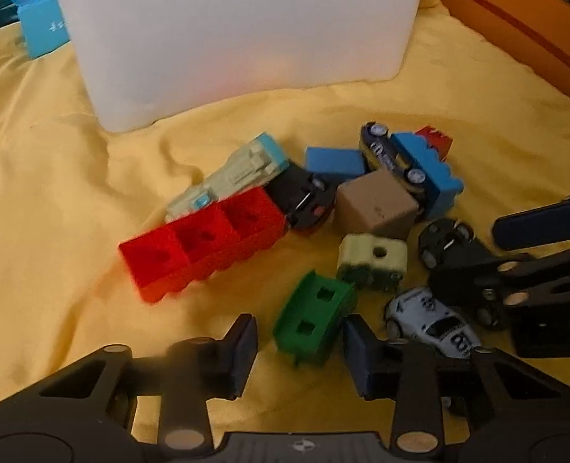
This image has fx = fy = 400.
How far is the point at <316, 221> from me, looking through this camera? Roughly is fine. Write numbers in words. One hundred ninety-three millimetres
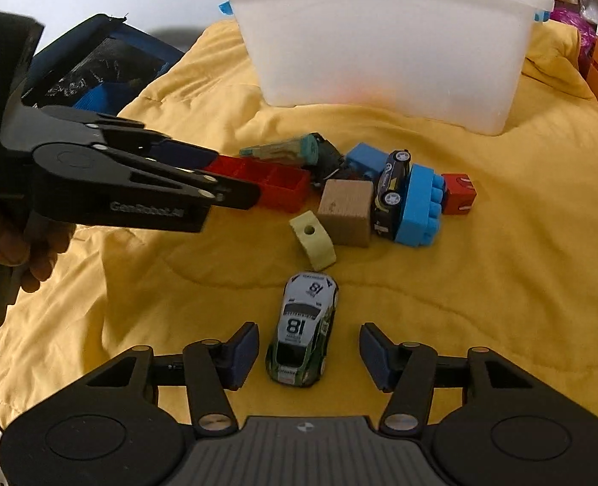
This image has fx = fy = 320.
How far is the point at <458, 50> from me, looking through this camera? Roughly is fine. Write numbers in words. One hundred eighty-four millimetres
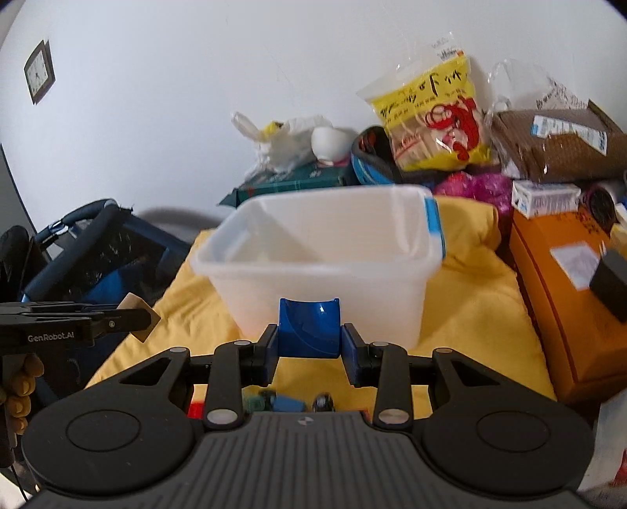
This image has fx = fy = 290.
How far is the point at <97, 159> from me, looking through this camera? Roughly is fine. Write numbers in words. Nine hundred fifty-eight millimetres
